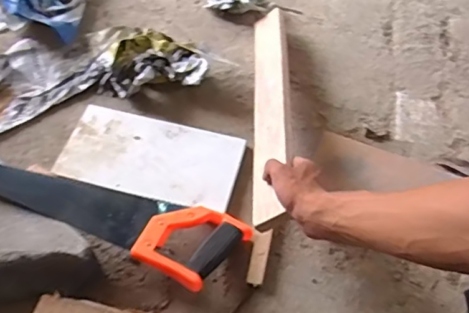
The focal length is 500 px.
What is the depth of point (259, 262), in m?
0.686
